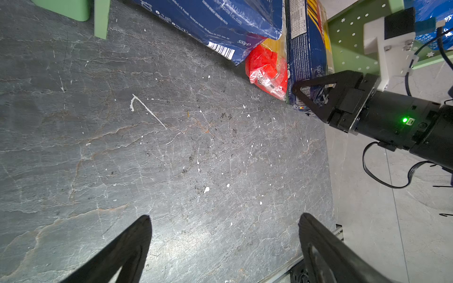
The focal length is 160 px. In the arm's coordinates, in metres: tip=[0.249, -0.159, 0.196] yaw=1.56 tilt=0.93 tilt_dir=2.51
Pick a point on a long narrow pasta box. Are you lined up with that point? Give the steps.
Long narrow pasta box: pixel (306, 48)
Spot straight below the gripper: (147, 196)
Gap right in the picture ≈ 0.176 m
Gap up in the picture ≈ 0.216 m
Picture right, in the arm's axes = (cos(yaw), sin(yaw)) = (cos(1.56), sin(1.56)) = (0.011, 1.000)
Picture up, in the arm's axes = (-sin(yaw), cos(yaw)) = (-1.000, 0.011)
Move = gap right · picture right + gap up · picture up = 0.176 · (0.011, 1.000) + 0.216 · (-1.000, 0.011) = (-0.214, 0.178) m
Target = tip + move = (0.249, -0.159) + (-0.214, 0.178) = (0.035, 0.019) m
Distance to move = √((-0.214)² + 0.178²) = 0.278 m
Lined up (within 0.02 m)? 0.278 ≥ 0.02, so no
